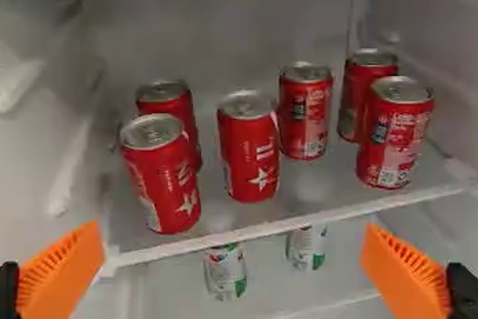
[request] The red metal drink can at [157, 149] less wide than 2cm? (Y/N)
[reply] N
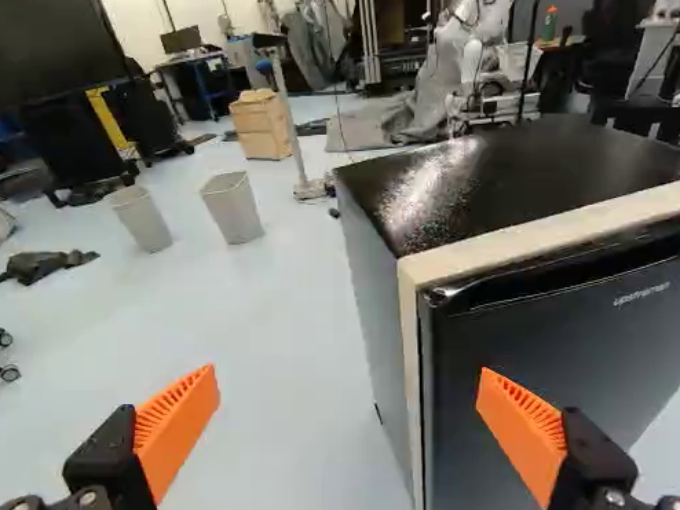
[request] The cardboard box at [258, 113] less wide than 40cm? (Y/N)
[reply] N
